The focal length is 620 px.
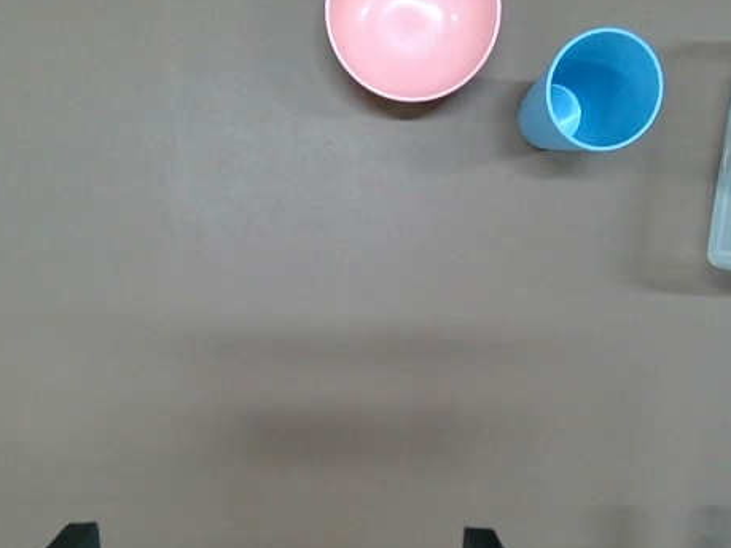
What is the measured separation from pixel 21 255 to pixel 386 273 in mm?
323

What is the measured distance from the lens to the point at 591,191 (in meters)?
0.560

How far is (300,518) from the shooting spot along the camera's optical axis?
562 millimetres

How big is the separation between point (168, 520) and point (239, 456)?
0.306 ft

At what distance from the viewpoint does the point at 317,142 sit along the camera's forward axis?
1.770 feet

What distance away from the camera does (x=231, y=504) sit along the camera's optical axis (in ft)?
1.824

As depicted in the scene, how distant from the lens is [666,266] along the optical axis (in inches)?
22.42

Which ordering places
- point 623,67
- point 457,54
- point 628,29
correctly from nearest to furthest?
1. point 623,67
2. point 457,54
3. point 628,29

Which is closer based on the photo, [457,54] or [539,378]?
[457,54]

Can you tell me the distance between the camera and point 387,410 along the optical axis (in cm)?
56.0

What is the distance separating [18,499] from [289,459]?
25.7 cm

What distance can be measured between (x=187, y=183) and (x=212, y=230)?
0.148 ft

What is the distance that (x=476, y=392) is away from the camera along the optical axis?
1.854 feet

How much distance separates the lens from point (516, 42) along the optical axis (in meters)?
0.546

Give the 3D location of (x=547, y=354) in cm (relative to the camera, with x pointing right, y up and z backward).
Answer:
(16.4, -7.4, -56.7)

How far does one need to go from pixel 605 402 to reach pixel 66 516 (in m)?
0.515

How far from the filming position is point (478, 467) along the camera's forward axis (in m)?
0.570

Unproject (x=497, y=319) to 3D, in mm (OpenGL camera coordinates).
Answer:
(118, -42, -562)

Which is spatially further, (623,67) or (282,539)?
(282,539)

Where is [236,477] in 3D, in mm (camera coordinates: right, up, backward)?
(-120, -189, -554)

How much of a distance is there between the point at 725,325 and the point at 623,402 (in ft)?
0.376

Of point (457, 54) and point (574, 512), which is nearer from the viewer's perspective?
point (457, 54)

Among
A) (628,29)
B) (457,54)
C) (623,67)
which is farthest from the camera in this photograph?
(628,29)
